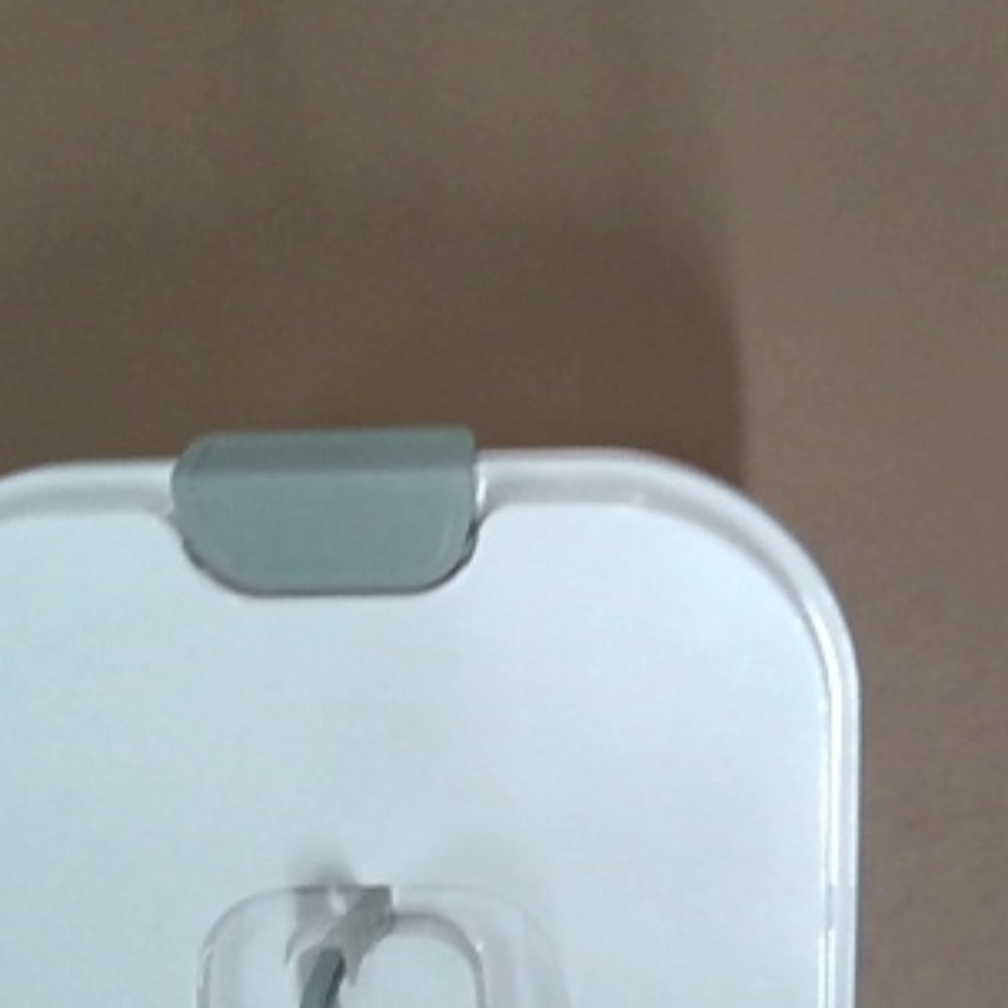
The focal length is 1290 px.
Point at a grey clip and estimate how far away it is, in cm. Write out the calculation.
Position in the image: (287, 513)
Endpoints: (174, 512), (474, 512)
Size in pixels = 474 - 174 = 300 px
Actual size ≈ 6.4 cm
Depth = focal length * actual size / size in pixels = 1290 * 6.4 / 300 = 27.5 cm
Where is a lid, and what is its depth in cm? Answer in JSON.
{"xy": [434, 823], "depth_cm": 30.9}
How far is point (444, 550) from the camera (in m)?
0.280
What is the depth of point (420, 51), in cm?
38.8
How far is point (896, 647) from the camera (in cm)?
45.1
